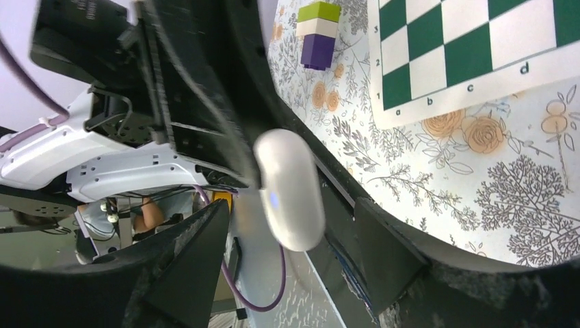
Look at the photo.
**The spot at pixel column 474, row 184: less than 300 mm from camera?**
Yes.

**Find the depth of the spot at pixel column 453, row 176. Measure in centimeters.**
24 cm.

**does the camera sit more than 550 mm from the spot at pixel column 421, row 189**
No.

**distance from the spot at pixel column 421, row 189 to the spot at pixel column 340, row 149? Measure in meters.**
0.14 m.

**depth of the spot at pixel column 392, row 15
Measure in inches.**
12 in.

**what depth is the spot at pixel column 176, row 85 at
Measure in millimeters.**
183 mm.

